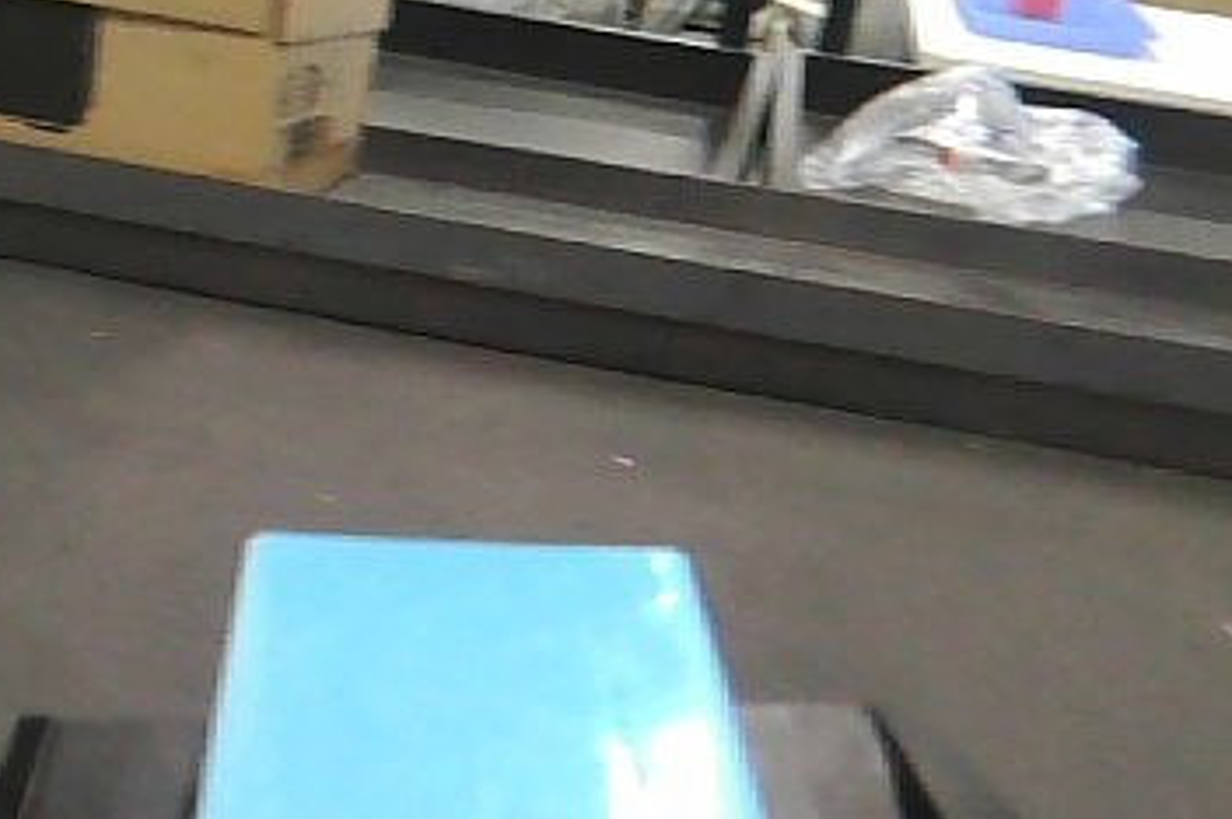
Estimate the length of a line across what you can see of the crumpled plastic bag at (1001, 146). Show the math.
Real span ≈ 26.8 cm
Edge pixels: (841, 120), (1138, 169)
Span in pixels = √((1138 - 841)² + (169 - 120)²) = 301 px
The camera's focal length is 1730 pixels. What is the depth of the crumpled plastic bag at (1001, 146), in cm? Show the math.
Depth = focal length · real span / span in pixels = 1730 · 26.8 / 301 = 154.0 cm
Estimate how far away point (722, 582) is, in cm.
79.9
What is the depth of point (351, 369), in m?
0.963
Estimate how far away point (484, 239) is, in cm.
97.4
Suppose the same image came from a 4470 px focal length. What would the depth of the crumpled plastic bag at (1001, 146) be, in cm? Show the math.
Depth = focal length · real span / span in pixels = 4470 · 26.8 / 301 = 398.0 cm
